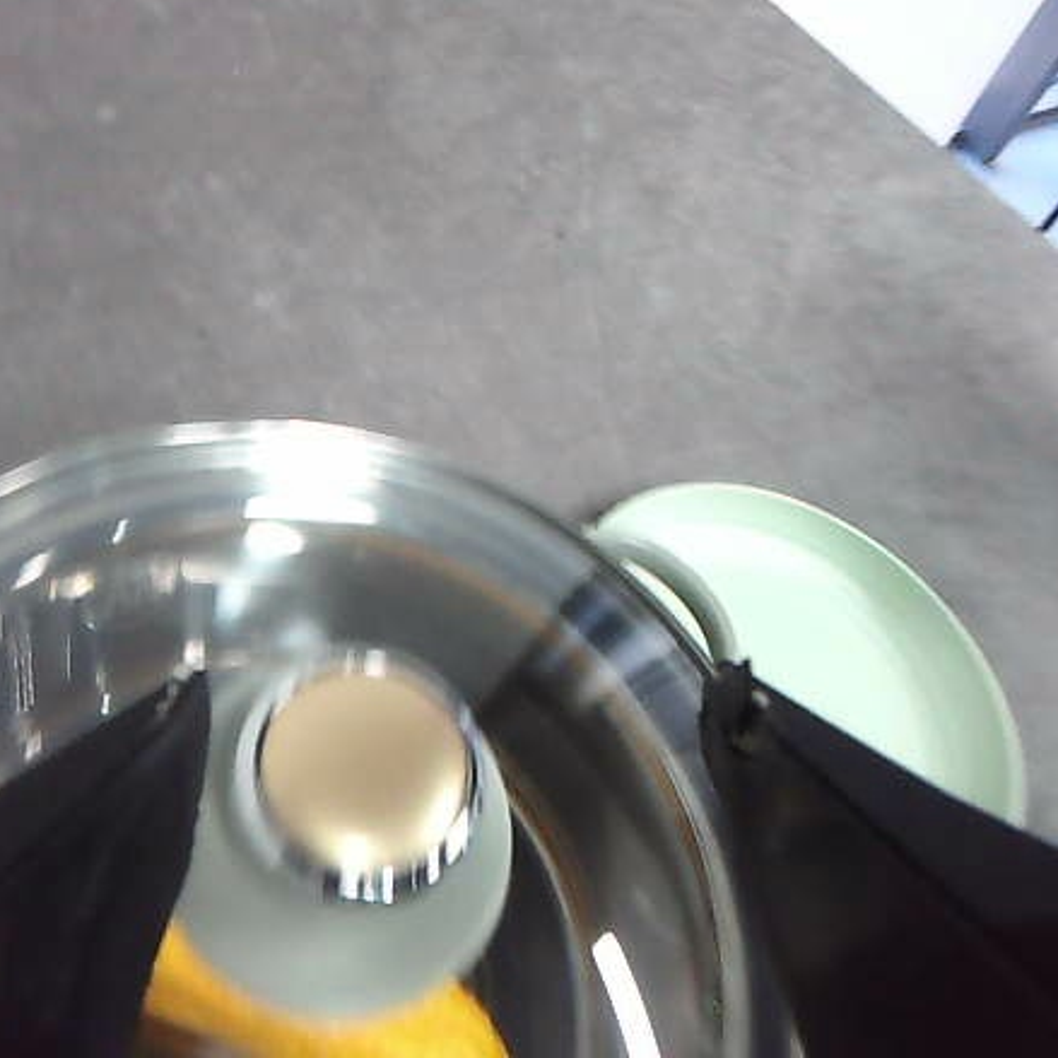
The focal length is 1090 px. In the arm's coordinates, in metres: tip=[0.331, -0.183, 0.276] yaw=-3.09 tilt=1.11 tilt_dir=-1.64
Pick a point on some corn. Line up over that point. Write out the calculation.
Corn: pixel (239, 1015)
Going straight down, the gripper lands at: (338, 968)
Error right in the image ≈ -0.016 m
Error up in the image ≈ -0.006 m
Image right, in the arm's axes = (cos(yaw), sin(yaw)) = (cos(-3.09), sin(-3.09)) = (-0.999, -0.052)
Image up, in the arm's axes = (-sin(yaw), cos(yaw)) = (0.052, -0.999)
Move = error right × image right + error up × image up = -0.016 × (-0.999, -0.052) + (-0.006) × (0.052, -0.999) = (0.016, 0.007) m
Goal = tip + move = (0.331, -0.183) + (0.016, 0.007) = (0.347, -0.176) m
Distance to move = √(0.016² + 0.007²) = 0.017 m
Lined up before moving (within 0.02 m)? 0.017 < 0.02, so yes
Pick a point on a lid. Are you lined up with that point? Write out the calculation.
Lid: pixel (275, 697)
Going straight down, the gripper lands at: (338, 968)
Error right in the image ≈ -0.019 m
Error up in the image ≈ 0.040 m
Image right, in the arm's axes = (cos(yaw), sin(yaw)) = (cos(-3.09), sin(-3.09)) = (-0.999, -0.052)
Image up, in the arm's axes = (-sin(yaw), cos(yaw)) = (0.052, -0.999)
Move = error right × image right + error up × image up = -0.019 × (-0.999, -0.052) + 0.040 × (0.052, -0.999) = (0.021, -0.039) m
Goal = tip + move = (0.331, -0.183) + (0.021, -0.039) = (0.352, -0.222) m
Distance to move = √(0.021² + (-0.039)²) = 0.044 m
Lined up (within 0.02 m)? 0.044 ≥ 0.02, so no
